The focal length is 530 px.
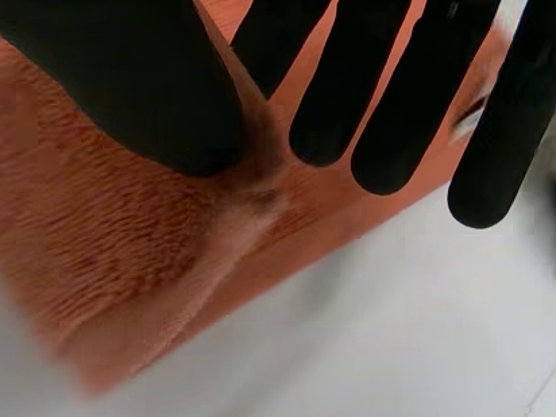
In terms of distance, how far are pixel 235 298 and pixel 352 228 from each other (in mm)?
63

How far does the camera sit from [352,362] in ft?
0.736

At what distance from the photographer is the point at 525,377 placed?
0.254m

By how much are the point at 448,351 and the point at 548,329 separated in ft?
0.214

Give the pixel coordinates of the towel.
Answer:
(64, 228)

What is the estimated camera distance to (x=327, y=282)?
9.09 inches

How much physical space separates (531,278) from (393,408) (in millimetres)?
109

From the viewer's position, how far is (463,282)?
256 millimetres

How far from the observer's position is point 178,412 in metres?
0.192

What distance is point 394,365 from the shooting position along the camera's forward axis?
231 millimetres

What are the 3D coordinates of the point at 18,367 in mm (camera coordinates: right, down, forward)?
(-84, 52, 178)

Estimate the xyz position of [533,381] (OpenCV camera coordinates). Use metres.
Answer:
(0.127, 0.086, 0.255)

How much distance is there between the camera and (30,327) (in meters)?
0.181

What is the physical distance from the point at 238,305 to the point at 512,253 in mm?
154

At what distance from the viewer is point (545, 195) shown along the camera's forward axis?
296mm

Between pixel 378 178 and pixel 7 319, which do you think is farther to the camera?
pixel 7 319

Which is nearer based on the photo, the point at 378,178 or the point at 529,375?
the point at 378,178

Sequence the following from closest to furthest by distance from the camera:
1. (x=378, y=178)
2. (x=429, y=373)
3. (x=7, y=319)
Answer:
1. (x=378, y=178)
2. (x=7, y=319)
3. (x=429, y=373)
